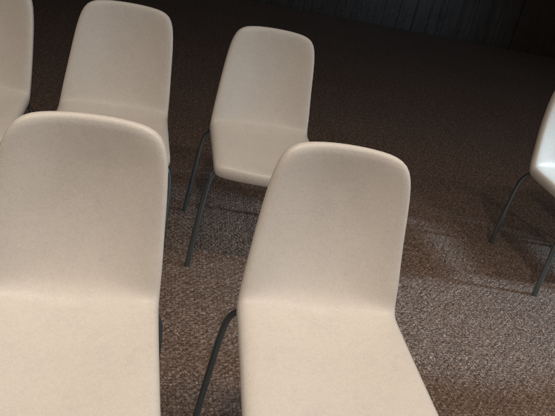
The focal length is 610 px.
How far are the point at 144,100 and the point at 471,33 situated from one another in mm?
6649

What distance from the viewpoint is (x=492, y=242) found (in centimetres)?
325

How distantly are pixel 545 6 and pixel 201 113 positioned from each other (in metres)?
6.23

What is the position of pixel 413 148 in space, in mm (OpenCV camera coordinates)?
(924, -398, 4165)

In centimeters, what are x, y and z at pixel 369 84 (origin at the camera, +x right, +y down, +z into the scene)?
(81, -108, 529)

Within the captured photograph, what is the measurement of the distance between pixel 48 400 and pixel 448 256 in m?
2.14

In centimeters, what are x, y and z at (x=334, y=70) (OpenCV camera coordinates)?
(52, -124, 544)

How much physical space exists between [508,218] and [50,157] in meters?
2.79

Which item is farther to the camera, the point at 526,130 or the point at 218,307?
the point at 526,130

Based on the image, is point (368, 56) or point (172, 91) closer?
point (172, 91)

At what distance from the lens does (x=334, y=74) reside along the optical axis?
5.33 m

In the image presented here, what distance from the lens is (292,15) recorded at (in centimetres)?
715

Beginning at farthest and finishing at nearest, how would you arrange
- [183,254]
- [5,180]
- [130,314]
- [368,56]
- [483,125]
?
[368,56], [483,125], [183,254], [130,314], [5,180]

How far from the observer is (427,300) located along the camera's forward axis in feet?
8.82

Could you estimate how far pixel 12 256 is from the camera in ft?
4.92

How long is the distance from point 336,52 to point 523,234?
323 cm

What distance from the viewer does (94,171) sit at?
58.8 inches

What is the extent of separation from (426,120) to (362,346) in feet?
11.2

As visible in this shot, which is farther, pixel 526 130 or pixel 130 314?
pixel 526 130

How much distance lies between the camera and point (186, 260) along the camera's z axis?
2.52 meters

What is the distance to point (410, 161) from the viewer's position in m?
3.96

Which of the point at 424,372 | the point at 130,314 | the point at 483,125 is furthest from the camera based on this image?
the point at 483,125

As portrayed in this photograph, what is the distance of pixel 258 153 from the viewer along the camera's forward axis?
2.50 metres
